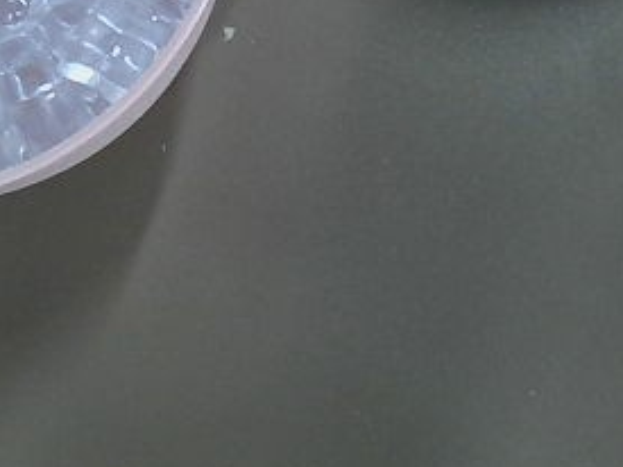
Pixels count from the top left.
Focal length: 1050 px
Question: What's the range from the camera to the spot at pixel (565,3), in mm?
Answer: 384 millimeters.

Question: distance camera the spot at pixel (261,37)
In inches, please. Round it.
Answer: 15 inches.

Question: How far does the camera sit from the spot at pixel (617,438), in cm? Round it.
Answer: 36 centimeters.

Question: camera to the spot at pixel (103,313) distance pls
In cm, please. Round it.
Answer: 37 centimeters.

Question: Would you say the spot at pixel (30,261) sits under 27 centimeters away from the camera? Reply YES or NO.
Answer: NO.

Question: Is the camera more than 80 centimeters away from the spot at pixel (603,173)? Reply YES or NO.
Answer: NO.

